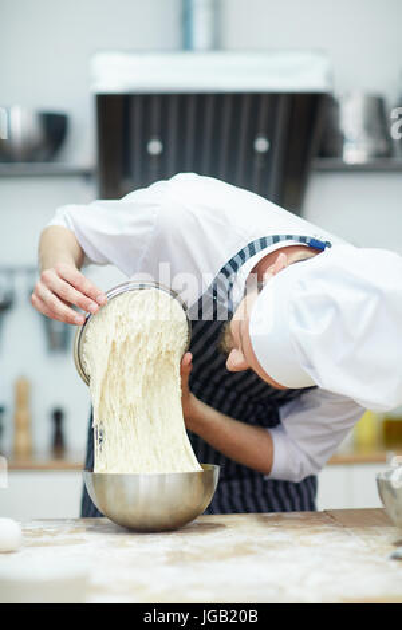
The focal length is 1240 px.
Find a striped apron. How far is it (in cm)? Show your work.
Pixel: (235, 404)
Edges: (232, 259), (237, 511)
Size in pixels = sqrt((237 - 232)^2 + (511 - 259)^2) = 252 px
Actual size ≈ 50.4 cm
Distance = focal length * actual size / size in pixels = 1240 * 50.4 / 252 = 248.0 cm
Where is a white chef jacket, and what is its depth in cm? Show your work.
Pixel: (203, 251)
Edges: (141, 189), (339, 441)
Size in pixels = sqrt((339 - 141)^2 + (441 - 189)^2) = 320 px
Actual size ≈ 62.2 cm
Distance = focal length * actual size / size in pixels = 1240 * 62.2 / 320 = 241.0 cm
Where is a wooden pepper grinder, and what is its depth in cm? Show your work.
Pixel: (22, 420)
Edges: (22, 377), (23, 459)
Size in pixels = sqrt((23 - 22)^2 + (459 - 377)^2) = 82 px
Actual size ≈ 27.5 cm
Distance = focal length * actual size / size in pixels = 1240 * 27.5 / 82 = 415.9 cm
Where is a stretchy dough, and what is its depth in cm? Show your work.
Pixel: (138, 385)
Edges: (134, 291), (142, 472)
Size in pixels = sqrt((142 - 134)^2 + (472 - 291)^2) = 181 px
Actual size ≈ 30.4 cm
Distance = focal length * actual size / size in pixels = 1240 * 30.4 / 181 = 208.3 cm
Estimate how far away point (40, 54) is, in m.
4.263
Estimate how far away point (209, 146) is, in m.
3.931
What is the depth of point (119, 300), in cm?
206.7
